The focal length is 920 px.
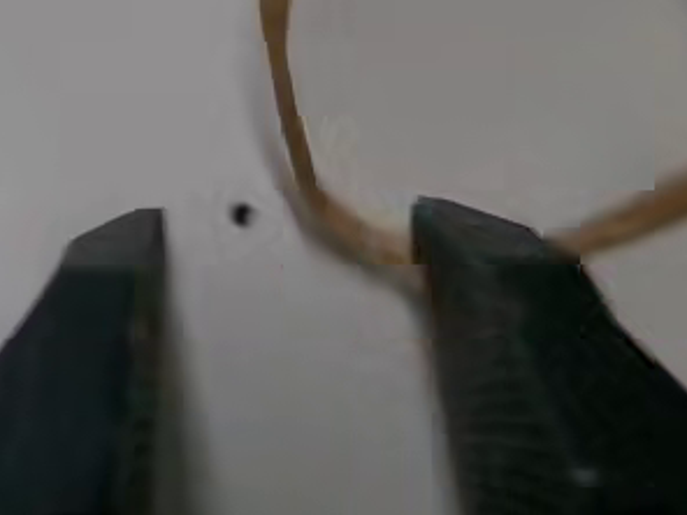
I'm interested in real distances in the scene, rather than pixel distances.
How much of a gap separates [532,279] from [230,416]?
0.115 feet

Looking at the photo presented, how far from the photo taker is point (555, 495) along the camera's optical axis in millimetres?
70

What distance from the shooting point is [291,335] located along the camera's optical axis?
0.331 feet

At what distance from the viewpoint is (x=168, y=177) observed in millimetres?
104

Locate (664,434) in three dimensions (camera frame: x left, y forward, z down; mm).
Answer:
(-22, 70, 12)

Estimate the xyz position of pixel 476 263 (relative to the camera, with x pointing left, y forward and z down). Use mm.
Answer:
(-11, 81, 0)

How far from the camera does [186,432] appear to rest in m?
0.10

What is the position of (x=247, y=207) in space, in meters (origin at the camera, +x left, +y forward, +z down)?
(0.011, 0.105, -0.006)

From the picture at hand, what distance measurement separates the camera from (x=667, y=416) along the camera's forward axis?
0.07 metres

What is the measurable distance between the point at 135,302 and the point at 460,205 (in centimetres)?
4.6

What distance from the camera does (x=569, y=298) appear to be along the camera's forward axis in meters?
0.08

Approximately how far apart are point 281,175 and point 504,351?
40 millimetres

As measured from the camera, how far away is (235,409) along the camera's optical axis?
97 millimetres

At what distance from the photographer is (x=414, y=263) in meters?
0.11

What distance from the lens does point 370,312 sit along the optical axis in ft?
0.34

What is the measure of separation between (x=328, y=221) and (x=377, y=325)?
13 mm
